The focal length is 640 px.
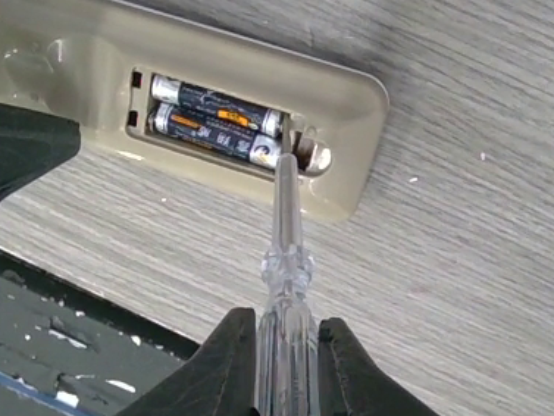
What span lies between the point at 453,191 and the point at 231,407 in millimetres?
143

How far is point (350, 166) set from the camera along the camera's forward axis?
195mm

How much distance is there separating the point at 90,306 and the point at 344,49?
15.7 cm

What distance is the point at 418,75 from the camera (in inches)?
7.84

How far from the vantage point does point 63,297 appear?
0.915 feet

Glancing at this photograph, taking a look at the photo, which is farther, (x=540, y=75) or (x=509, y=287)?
(x=509, y=287)

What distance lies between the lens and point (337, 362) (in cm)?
10.6

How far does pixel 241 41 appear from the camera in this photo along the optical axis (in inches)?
7.76

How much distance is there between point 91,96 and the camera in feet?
0.677

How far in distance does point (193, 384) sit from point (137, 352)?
7.52 inches

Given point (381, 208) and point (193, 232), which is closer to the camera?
point (381, 208)

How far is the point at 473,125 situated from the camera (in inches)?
7.91

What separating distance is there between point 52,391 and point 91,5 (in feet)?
0.619

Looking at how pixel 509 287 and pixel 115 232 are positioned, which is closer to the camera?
pixel 509 287

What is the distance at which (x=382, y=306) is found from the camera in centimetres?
23.7

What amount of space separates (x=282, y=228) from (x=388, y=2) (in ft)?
0.264

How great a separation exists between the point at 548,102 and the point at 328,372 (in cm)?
12.9

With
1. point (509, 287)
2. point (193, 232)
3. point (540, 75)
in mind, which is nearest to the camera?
point (540, 75)

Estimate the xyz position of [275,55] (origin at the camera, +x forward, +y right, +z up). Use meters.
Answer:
(0.195, 0.000, 0.045)

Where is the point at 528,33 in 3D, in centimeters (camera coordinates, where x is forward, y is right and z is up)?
(18.6, 7.3, 5.1)

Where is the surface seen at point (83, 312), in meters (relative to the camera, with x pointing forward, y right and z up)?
(0.278, -0.085, -0.046)

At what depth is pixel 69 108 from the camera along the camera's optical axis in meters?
0.210

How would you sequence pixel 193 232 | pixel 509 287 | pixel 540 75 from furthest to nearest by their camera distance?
pixel 193 232
pixel 509 287
pixel 540 75
